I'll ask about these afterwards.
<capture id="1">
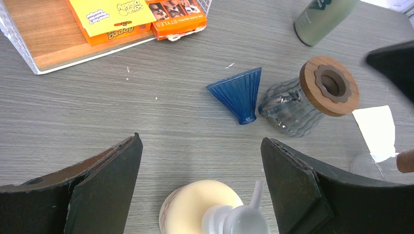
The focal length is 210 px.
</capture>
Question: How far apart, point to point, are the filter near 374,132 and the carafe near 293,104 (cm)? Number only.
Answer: 27.2

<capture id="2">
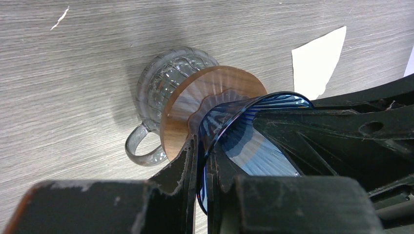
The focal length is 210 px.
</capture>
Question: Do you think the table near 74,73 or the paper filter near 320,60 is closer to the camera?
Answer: table

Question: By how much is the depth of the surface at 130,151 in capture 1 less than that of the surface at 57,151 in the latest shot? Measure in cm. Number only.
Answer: 9.6

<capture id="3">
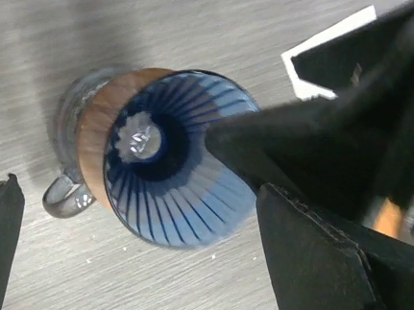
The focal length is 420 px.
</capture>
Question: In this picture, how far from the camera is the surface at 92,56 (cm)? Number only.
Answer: 33.9

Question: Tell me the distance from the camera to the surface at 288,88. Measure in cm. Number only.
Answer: 43.7

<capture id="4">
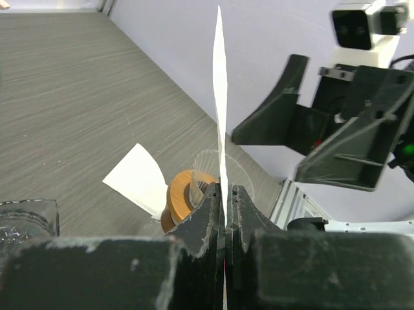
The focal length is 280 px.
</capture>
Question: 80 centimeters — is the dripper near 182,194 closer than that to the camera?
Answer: yep

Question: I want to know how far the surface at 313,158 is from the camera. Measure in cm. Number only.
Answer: 20.0

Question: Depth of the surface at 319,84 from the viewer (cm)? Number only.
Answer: 28.6

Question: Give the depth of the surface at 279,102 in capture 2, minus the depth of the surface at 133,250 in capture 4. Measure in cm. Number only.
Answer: 11.4

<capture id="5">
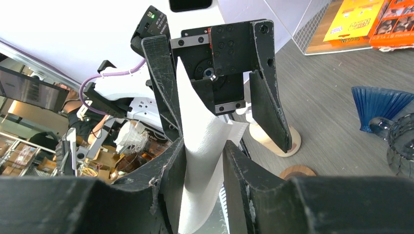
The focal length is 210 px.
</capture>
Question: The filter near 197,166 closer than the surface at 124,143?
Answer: yep

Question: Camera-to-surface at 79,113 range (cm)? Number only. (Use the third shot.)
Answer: 29.4

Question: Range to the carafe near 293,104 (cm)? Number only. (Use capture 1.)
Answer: 32.8

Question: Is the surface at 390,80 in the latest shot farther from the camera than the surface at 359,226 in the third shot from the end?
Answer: yep

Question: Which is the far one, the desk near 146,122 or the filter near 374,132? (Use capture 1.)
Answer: filter

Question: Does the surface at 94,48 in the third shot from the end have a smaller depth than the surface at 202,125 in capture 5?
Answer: nope

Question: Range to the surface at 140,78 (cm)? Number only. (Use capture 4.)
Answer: 72.0

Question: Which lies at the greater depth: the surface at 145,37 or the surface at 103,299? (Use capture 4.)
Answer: surface at 145,37

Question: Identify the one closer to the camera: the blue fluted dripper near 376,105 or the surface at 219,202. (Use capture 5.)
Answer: blue fluted dripper near 376,105

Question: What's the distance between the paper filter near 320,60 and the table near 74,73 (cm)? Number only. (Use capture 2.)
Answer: 36.1

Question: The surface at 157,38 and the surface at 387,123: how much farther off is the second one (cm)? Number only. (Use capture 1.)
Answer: 11.6

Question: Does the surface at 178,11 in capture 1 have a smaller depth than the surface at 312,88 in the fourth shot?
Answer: yep

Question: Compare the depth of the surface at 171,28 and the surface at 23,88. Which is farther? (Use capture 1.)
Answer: surface at 171,28

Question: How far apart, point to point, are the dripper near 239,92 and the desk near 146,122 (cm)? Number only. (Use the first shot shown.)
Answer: 15.2

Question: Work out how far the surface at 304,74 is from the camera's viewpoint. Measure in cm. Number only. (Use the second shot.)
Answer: 35.2

